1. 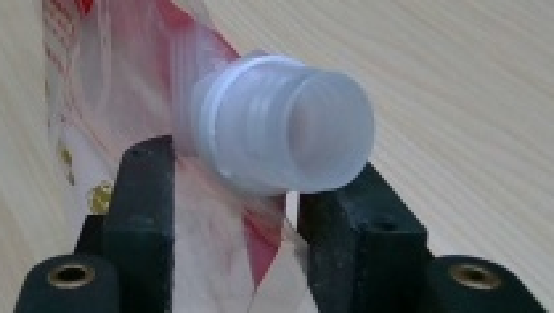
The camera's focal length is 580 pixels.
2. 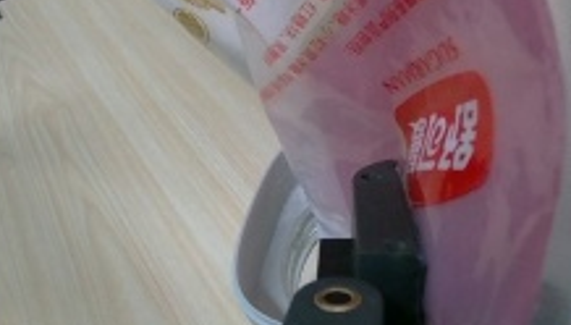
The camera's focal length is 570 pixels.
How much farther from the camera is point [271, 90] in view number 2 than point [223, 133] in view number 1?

8.7 centimeters.

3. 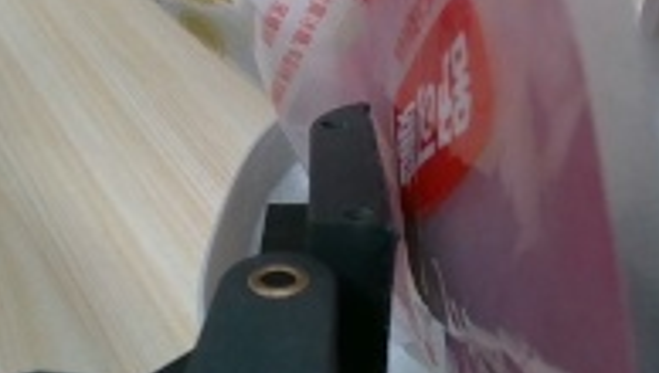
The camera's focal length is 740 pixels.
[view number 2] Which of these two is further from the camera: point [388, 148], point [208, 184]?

Point [208, 184].

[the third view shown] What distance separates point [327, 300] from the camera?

Approximately 7.2 centimeters.

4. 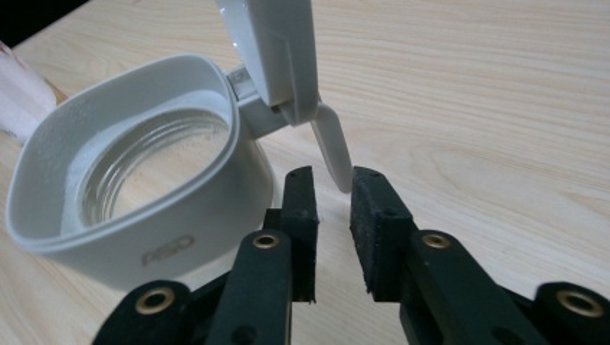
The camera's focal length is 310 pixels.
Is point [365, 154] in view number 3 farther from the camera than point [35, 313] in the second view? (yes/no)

No.

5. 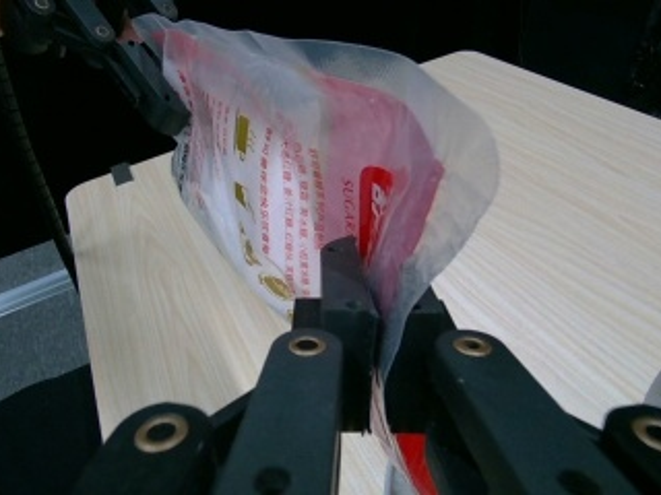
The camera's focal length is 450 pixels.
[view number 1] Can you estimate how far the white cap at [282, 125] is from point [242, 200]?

Approximately 1.8 centimeters.

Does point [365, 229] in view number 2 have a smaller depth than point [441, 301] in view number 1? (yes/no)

No.

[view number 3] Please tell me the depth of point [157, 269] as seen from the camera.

Approximately 28.3 centimeters.

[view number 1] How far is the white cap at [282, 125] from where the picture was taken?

Approximately 7.8 centimeters.

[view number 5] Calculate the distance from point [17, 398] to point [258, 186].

Approximately 39.1 centimeters.

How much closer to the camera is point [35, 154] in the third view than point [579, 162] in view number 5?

10.9 centimeters.

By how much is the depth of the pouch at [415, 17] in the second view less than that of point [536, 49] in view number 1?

31.5 centimeters.

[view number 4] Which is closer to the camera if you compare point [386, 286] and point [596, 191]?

Point [386, 286].

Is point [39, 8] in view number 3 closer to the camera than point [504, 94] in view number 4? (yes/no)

No.

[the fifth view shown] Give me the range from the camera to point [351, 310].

Approximately 8.0 centimeters.

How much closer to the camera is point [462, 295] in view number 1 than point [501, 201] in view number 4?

9.9 centimeters.

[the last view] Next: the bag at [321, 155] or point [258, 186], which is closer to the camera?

The bag at [321, 155].

